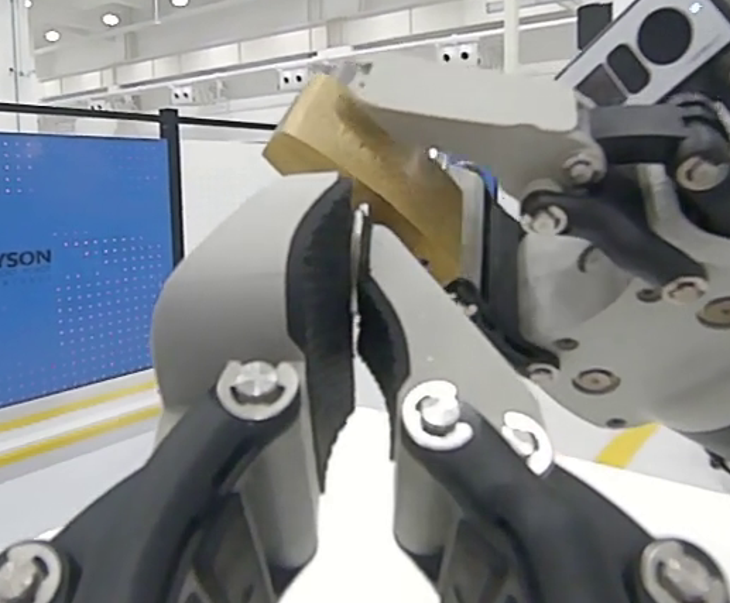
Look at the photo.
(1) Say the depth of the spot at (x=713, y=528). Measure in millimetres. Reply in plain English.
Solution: From the viewpoint of this photo, the spot at (x=713, y=528) is 520 millimetres away.
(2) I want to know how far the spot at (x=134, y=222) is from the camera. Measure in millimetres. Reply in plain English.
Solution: The spot at (x=134, y=222) is at a depth of 2328 millimetres.
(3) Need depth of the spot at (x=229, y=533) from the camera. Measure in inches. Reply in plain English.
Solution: Relative to the camera, the spot at (x=229, y=533) sits at a depth of 3.5 inches.
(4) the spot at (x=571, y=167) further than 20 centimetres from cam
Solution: No.
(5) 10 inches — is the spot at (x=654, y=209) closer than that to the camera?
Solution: Yes.
